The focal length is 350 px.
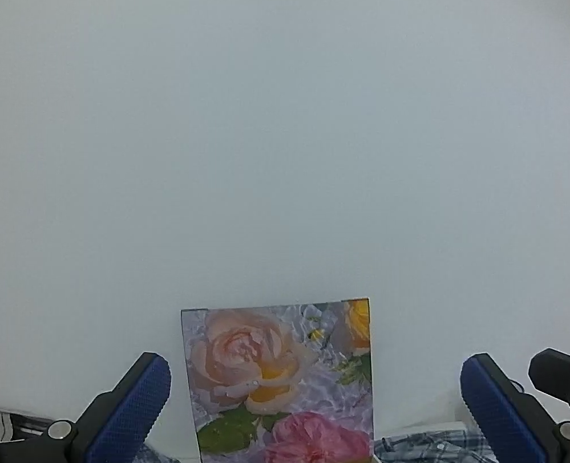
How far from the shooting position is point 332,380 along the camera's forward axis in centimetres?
51.2

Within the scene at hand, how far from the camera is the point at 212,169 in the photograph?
21.13 inches

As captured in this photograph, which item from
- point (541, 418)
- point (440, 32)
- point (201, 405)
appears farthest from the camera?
point (440, 32)

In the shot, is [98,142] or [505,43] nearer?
[98,142]

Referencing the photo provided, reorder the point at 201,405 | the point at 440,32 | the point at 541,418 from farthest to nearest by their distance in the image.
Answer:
the point at 440,32 → the point at 201,405 → the point at 541,418

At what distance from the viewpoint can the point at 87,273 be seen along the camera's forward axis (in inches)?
20.09

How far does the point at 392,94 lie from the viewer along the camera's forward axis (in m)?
0.573

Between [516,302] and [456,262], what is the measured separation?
197 millimetres

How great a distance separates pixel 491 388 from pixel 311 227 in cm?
48.2

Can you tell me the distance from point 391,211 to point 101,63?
575mm

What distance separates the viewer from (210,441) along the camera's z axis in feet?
1.605

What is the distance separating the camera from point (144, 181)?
52.3 centimetres

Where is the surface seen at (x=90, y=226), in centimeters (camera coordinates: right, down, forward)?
(-32.0, -1.3, 51.2)

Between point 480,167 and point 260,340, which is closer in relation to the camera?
point 260,340

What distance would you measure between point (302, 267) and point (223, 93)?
12.26 inches

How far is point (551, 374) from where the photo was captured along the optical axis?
0.315ft

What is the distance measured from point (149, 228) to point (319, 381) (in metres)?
0.358

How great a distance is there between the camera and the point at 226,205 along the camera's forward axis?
0.540 meters

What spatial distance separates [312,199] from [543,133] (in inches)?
22.79

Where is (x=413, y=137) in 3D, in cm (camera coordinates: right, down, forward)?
(22.6, -17.0, 57.9)

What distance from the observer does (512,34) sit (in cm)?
61.3

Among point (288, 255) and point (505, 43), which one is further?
point (505, 43)

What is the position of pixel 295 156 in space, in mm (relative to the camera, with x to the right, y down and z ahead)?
(15, -120, 552)
